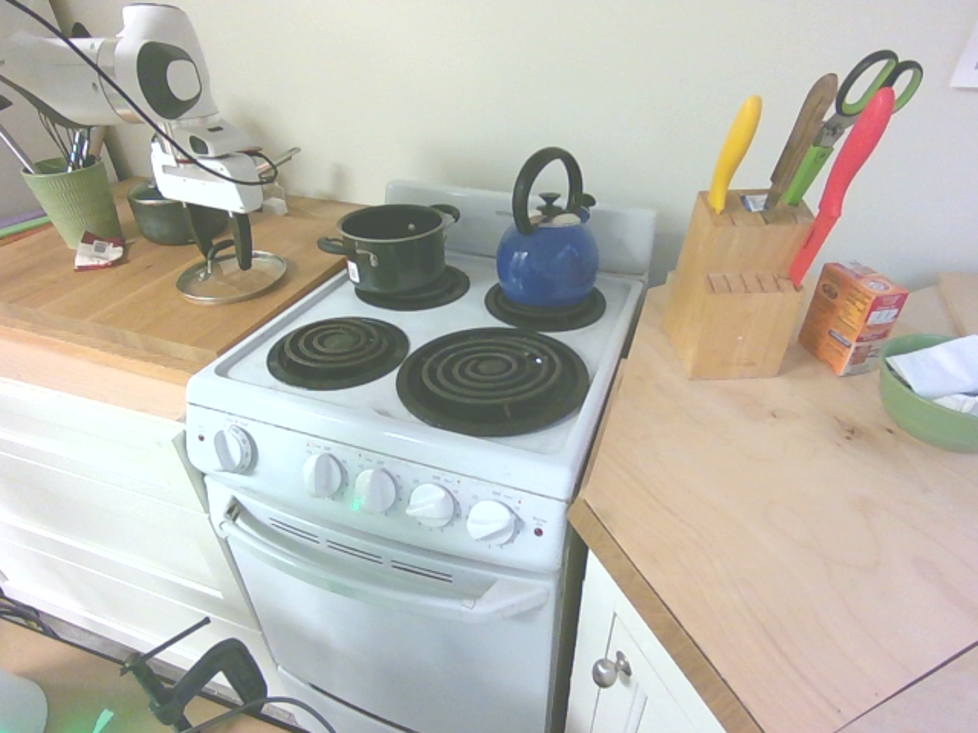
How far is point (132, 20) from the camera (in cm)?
70.6
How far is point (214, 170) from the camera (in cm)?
81.7
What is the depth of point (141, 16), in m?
0.711
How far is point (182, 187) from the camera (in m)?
0.870
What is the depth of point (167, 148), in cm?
80.4
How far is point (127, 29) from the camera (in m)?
0.694
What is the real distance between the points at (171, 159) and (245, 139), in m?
0.131
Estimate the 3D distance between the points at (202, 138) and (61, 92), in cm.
15.1
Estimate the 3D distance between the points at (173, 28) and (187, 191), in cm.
21.9
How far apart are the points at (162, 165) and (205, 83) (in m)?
0.157
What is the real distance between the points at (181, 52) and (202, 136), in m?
0.101
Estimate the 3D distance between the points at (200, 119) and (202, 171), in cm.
7.1
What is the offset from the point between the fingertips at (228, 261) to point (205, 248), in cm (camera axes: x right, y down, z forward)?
-3.9, -2.3, 0.5
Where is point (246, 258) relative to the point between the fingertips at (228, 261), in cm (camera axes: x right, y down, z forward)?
4.1, 0.0, -2.9
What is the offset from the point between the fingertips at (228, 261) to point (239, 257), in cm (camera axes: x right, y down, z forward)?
3.4, 0.0, -4.0
